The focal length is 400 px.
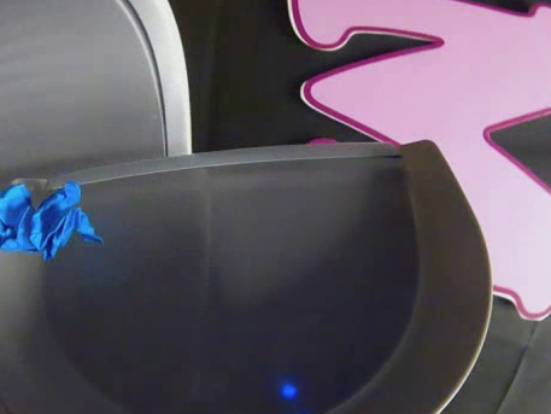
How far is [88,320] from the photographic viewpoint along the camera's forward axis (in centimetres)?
13.6

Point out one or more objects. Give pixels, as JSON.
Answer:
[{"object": "dustpan", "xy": [233, 325]}]

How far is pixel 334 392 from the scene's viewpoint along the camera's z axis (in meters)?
0.127

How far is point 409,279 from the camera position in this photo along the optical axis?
0.492ft

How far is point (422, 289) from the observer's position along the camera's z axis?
0.483ft

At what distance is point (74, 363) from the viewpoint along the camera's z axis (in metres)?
0.126
